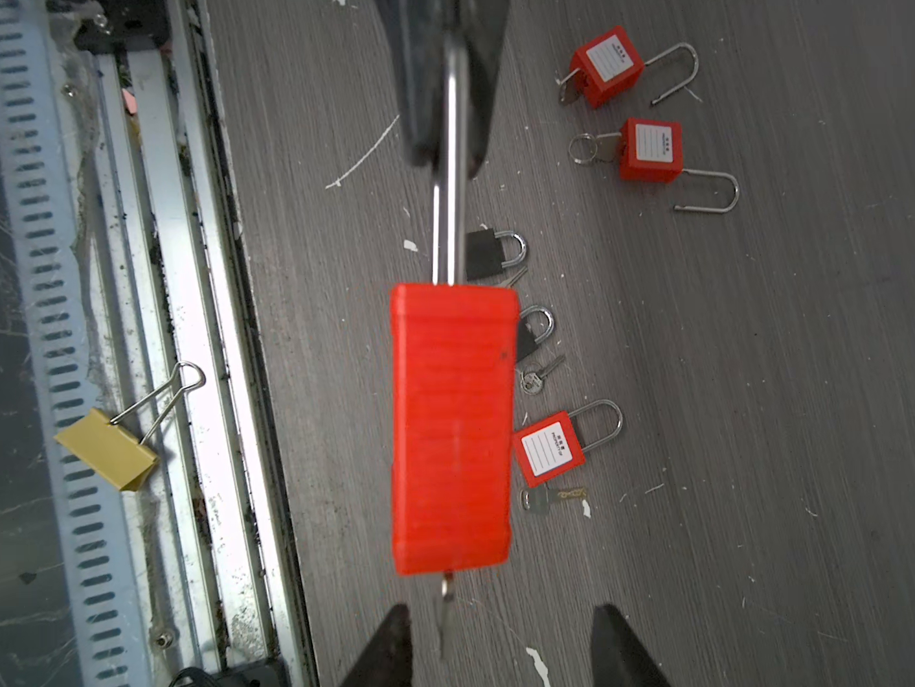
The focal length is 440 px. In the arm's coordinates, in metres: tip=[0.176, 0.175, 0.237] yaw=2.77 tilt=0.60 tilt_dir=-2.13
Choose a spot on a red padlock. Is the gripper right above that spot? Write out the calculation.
Red padlock: at (451, 428)
Spot straight below the gripper: (463, 489)
Gap right in the picture ≈ -0.011 m
Gap up in the picture ≈ 0.040 m
Picture right, in the arm's axes = (cos(yaw), sin(yaw)) = (cos(2.77), sin(2.77)) = (-0.932, 0.363)
Picture up, in the arm's axes = (-sin(yaw), cos(yaw)) = (-0.363, -0.932)
Move = gap right * picture right + gap up * picture up = -0.011 * (-0.932, 0.363) + 0.040 * (-0.363, -0.932) = (-0.004, -0.041) m
New position = tip + move = (0.176, 0.175) + (-0.004, -0.041) = (0.172, 0.134) m
Distance to move = sqrt((-0.004)^2 + (-0.041)^2) = 0.041 m
Lined up (within 0.02 m)? 0.041 >= 0.02, so no
